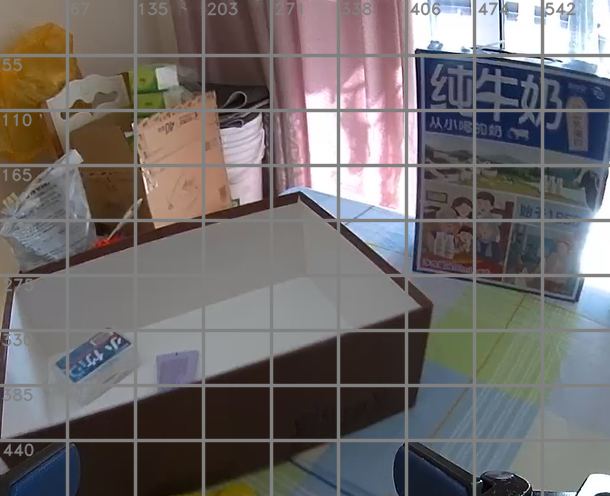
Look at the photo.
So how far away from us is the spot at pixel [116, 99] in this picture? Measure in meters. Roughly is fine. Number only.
1.5
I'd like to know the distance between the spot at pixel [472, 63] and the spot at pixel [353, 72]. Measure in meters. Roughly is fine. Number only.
1.2
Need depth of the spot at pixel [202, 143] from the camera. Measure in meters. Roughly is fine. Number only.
1.4
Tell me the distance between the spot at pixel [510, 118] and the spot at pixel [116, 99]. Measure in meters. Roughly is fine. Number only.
1.4
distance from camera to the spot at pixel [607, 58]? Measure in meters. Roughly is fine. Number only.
1.5
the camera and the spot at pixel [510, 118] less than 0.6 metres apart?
yes
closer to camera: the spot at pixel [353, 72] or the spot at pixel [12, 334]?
spot at pixel [12, 334]
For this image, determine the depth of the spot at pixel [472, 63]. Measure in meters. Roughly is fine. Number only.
0.5
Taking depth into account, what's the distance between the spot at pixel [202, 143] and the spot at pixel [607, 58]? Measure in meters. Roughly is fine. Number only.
1.6
